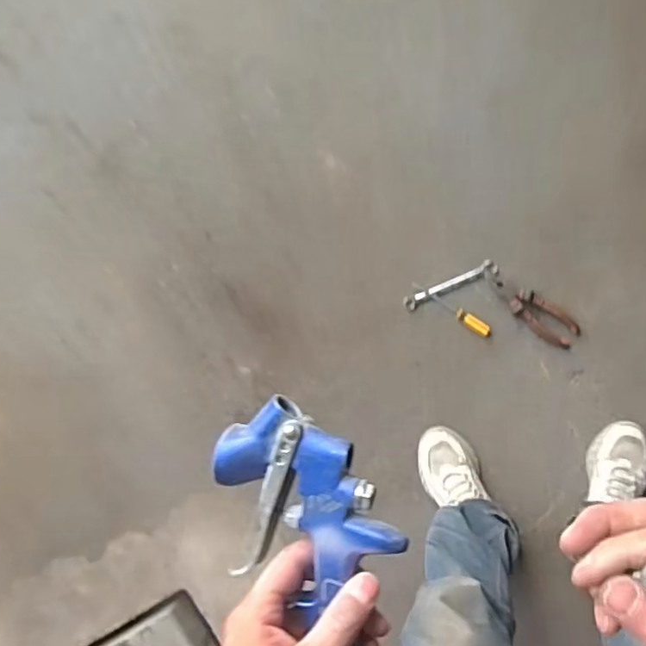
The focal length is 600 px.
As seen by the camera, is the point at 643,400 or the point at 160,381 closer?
the point at 643,400

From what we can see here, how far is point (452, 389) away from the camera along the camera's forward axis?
1128 mm

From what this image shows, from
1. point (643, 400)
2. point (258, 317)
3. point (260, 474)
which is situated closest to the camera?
point (260, 474)

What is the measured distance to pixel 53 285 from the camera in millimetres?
1339

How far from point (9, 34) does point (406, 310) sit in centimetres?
97.1

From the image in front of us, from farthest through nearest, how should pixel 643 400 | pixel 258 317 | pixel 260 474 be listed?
pixel 258 317
pixel 643 400
pixel 260 474

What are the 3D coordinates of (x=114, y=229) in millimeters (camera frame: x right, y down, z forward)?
(-417, -193, 1269)

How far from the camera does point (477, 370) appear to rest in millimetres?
1110

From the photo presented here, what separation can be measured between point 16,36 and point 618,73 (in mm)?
1164

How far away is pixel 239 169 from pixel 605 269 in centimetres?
71.5

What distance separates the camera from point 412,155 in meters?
1.100

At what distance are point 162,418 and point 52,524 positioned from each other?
0.336m

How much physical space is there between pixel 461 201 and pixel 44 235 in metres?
0.880

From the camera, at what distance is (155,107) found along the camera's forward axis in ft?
3.919

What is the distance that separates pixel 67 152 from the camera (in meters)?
1.251

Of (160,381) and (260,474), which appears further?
(160,381)

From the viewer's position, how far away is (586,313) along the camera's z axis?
1.043 m

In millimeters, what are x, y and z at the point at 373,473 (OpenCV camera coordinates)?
(104, 291, 1173)

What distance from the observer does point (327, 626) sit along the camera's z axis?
0.318 metres

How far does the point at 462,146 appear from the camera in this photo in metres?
1.098

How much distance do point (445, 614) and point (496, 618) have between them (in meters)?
0.080

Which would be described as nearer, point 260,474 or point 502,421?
point 260,474

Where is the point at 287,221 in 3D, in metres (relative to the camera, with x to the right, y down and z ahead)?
(-0.064, -0.200, 1.183)
